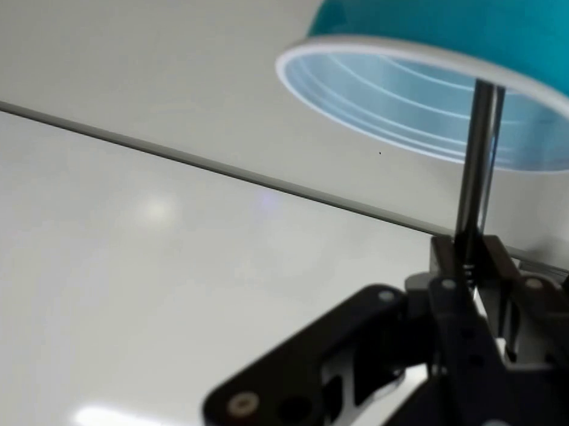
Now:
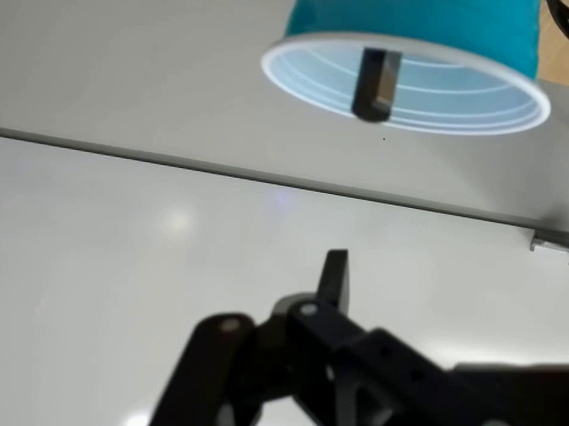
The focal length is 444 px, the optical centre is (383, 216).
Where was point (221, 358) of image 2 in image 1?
on the gripper
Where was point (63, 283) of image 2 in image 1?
[26, 264]
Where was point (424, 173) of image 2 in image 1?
[415, 191]
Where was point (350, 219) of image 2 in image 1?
[335, 229]
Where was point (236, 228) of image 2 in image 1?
[216, 226]
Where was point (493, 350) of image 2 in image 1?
hidden
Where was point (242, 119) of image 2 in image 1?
[236, 116]
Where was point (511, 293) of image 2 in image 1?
hidden
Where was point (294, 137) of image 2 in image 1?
[287, 140]
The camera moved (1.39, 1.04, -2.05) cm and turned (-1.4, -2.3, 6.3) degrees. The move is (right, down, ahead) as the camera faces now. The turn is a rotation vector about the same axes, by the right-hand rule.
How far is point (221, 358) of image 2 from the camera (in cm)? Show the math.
In image 1: it moves with the camera, so can't triangulate
Depth ≈ 9.6 cm
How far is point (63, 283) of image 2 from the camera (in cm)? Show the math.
In image 1: (26, 264)
Lens distortion: small
With the camera's turn undone = (26, 264) rotated by (1.4, 2.3, -6.3) degrees = (62, 288)
Disparity in y = 288 - 283 = 5 px, too small to triangulate
Depth ≈ 130.3 cm
